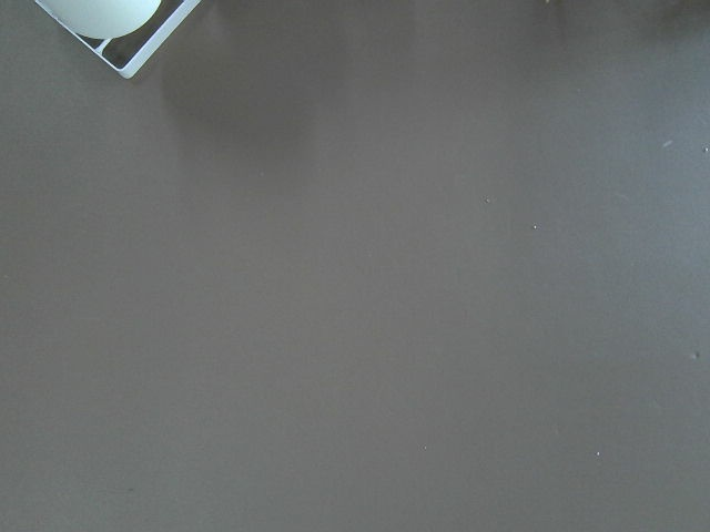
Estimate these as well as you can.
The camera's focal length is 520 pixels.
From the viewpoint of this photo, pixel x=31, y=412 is 37.8 cm away.
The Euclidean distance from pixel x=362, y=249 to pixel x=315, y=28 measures 17.7 cm.
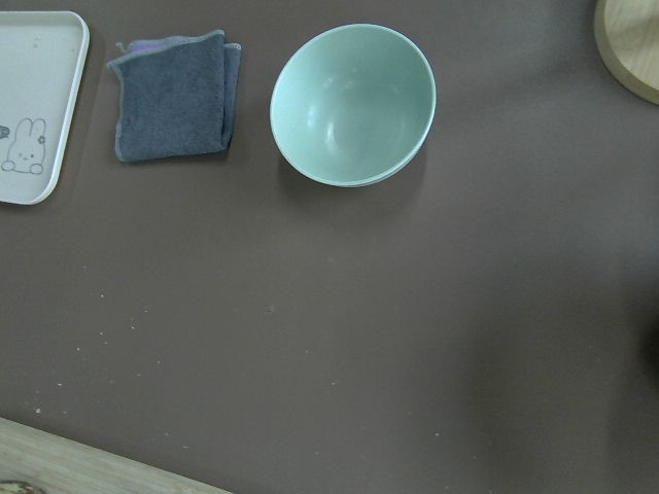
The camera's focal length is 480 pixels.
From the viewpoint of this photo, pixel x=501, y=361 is 37.0 cm away.
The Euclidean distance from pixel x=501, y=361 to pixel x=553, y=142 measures 18.0 cm.
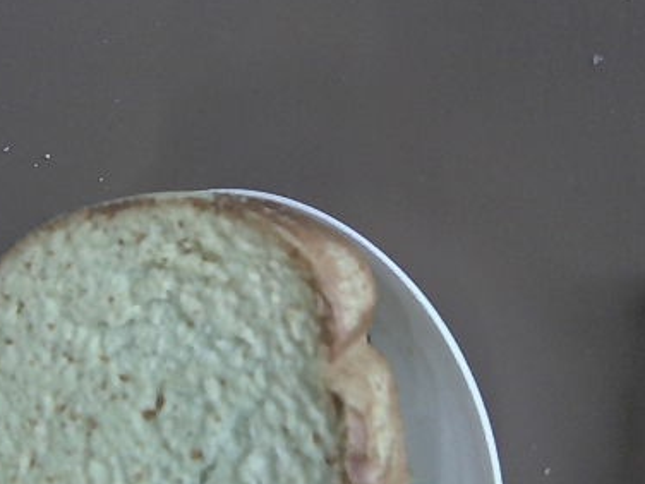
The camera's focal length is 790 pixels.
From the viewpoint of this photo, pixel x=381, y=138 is 29.0 cm away.
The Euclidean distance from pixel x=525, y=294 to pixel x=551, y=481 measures 5.9 cm.
